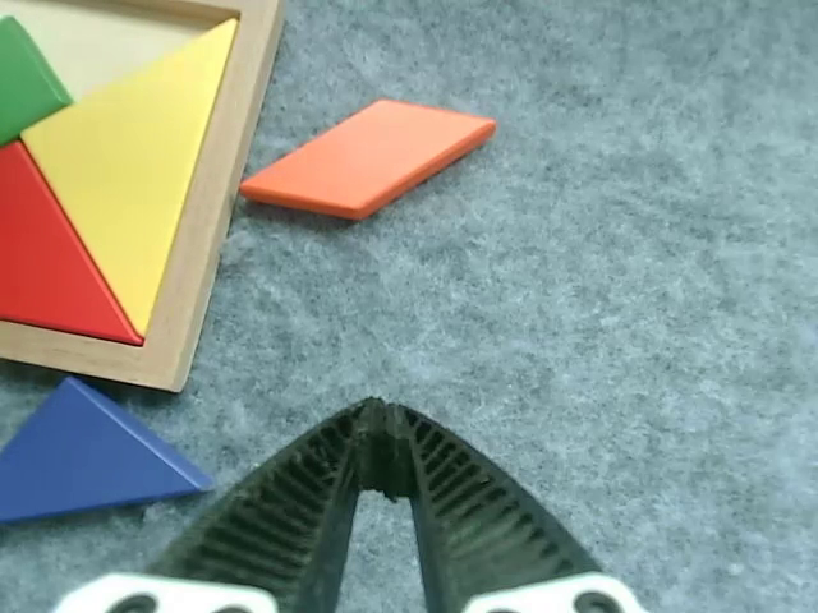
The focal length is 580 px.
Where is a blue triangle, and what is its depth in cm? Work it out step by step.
Location: (77, 447)
Edge pixels: (87, 386), (105, 506)
Size in the image = √((105 - 87)² + (506 - 386)²) = 121 px
Physical size ≈ 3.0 cm
Distance from the camera = focal length × physical size / size in the image = 580 × 3.0 / 121 = 14.4 cm
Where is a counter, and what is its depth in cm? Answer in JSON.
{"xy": [638, 319], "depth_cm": 16.4}
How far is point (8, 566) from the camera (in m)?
0.145
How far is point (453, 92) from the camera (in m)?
0.178
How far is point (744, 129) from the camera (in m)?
0.179
